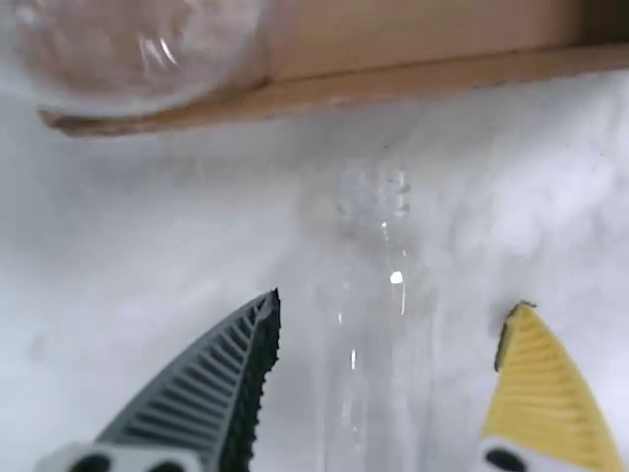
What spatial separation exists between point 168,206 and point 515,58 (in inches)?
4.57

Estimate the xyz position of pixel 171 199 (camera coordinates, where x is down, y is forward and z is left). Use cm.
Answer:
(-1.3, 14.7, 4.8)

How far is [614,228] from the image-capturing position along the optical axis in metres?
0.15

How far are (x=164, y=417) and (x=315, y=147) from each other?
0.294ft

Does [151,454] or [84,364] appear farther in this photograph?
[84,364]

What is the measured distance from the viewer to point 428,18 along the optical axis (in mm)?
129

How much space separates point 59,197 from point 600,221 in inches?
7.12

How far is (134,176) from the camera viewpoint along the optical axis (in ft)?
0.47

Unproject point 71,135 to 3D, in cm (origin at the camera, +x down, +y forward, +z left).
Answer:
(-3.2, 13.9, 7.7)

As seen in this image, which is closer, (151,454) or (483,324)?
(151,454)

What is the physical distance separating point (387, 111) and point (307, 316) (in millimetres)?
76

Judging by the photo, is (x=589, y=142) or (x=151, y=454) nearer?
(x=151, y=454)

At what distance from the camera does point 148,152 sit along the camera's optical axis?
0.14m

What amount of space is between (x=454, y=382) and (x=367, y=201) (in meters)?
0.08

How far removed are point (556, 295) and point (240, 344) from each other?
11.7 cm

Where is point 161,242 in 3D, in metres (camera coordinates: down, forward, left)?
(0.002, 0.151, 0.053)

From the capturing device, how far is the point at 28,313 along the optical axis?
159mm

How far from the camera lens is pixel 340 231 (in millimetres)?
151

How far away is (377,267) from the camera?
156 mm

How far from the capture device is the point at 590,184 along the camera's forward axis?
0.15 m

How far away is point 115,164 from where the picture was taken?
143 millimetres
